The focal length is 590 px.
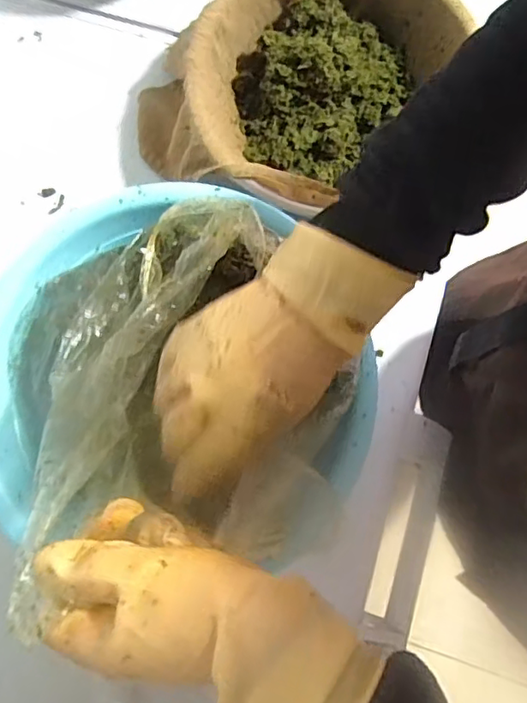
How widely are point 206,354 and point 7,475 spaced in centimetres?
24.9

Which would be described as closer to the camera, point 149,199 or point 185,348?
point 185,348

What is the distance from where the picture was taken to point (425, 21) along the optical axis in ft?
1.910

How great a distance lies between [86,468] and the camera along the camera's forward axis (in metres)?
0.417

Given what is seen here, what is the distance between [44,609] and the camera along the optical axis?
349mm

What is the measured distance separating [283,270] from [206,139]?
8.90 inches

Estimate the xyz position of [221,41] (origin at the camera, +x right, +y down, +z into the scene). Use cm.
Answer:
(-4.4, -32.2, 57.3)

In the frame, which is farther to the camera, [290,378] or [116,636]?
[290,378]

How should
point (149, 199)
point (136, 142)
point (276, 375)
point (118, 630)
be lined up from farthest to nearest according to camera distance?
point (136, 142)
point (149, 199)
point (276, 375)
point (118, 630)

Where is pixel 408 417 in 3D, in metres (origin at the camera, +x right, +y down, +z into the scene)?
(0.153, 0.064, 0.639)

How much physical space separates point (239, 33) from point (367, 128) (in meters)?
0.172

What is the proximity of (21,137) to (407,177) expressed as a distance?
1.689ft

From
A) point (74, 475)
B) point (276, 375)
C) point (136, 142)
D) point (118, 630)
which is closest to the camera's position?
point (118, 630)

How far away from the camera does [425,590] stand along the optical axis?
4.512 ft

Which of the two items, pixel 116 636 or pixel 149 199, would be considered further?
pixel 149 199

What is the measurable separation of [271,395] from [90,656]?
0.159 m

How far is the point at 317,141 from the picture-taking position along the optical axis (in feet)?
1.974

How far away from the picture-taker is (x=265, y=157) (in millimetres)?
597

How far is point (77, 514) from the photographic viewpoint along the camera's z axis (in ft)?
1.348

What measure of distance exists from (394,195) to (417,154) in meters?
0.028

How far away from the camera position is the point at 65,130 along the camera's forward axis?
26.71 inches

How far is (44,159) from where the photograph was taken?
26.40 inches

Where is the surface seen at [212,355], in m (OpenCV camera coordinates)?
(-0.030, 0.000, 0.363)
